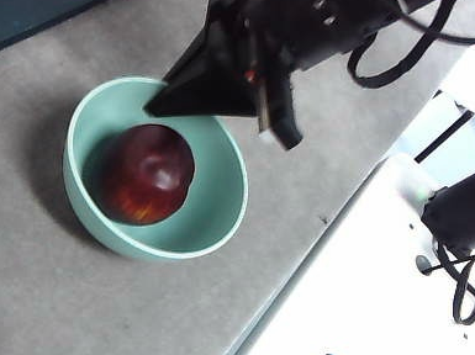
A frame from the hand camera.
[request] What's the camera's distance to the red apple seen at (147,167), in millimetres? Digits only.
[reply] 330
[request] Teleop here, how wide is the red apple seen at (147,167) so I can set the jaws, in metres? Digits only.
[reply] 0.056
